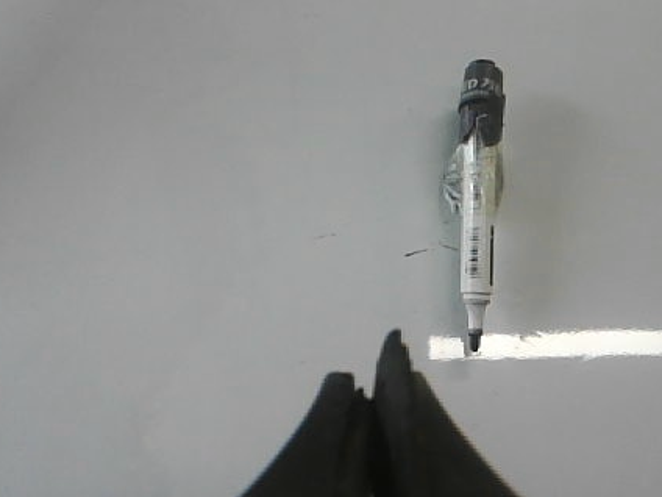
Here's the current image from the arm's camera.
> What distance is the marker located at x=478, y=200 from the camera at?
350 millimeters
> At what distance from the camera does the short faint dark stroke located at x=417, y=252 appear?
373 millimeters
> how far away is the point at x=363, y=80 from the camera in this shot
393 millimeters
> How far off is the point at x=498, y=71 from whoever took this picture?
360 millimeters
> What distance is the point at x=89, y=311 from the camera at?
378 millimeters
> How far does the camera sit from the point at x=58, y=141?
397 millimeters
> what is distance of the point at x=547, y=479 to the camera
346 millimeters
